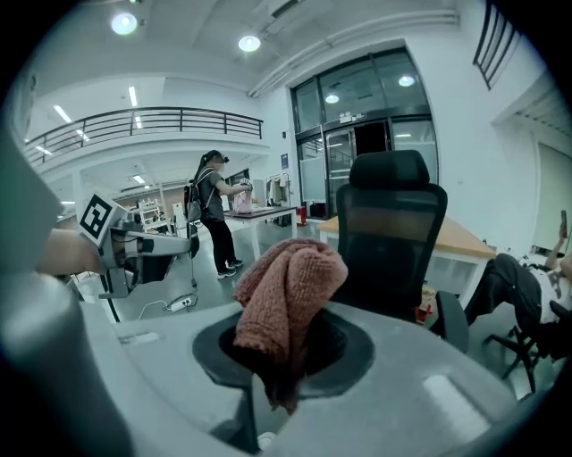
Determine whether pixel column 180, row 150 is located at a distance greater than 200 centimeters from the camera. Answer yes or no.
yes
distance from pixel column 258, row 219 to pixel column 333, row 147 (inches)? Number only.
113.9
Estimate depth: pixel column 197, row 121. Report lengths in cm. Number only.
256.0
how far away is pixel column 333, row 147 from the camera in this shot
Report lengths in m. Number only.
2.967
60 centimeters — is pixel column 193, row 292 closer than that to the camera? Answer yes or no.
no
